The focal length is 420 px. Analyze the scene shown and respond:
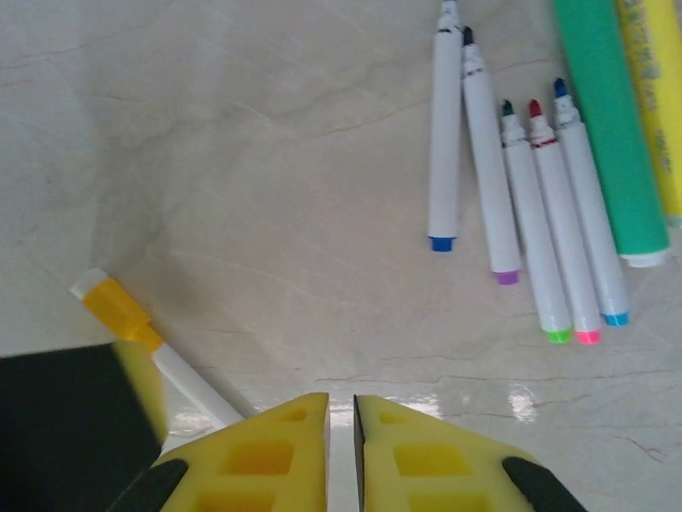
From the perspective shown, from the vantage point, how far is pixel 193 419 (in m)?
0.183

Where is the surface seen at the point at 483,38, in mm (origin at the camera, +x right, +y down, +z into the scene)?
(50, -74, 141)

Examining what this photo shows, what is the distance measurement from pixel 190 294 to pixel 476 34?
5.68 inches

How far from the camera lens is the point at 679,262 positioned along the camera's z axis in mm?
149

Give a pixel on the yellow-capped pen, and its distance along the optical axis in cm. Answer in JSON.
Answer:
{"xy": [117, 309], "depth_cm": 16.9}

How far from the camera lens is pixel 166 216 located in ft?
0.544

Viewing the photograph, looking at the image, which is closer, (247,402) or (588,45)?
(588,45)

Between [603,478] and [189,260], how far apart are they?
189 millimetres

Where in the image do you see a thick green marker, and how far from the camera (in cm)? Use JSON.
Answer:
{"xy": [609, 127], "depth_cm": 13.1}

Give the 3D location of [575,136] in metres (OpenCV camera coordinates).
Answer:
(0.079, -0.040, 0.137)

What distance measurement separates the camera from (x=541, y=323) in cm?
15.3

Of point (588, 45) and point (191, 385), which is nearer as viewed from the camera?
point (588, 45)

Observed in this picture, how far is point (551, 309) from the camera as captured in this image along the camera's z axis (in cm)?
14.9

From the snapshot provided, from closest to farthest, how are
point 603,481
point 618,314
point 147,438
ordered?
point 147,438 < point 618,314 < point 603,481

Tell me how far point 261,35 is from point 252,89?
0.061 ft

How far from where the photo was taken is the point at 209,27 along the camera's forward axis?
15.0cm

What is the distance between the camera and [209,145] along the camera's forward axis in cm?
15.9

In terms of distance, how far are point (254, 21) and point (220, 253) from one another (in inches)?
3.39

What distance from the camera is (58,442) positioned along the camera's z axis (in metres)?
0.098
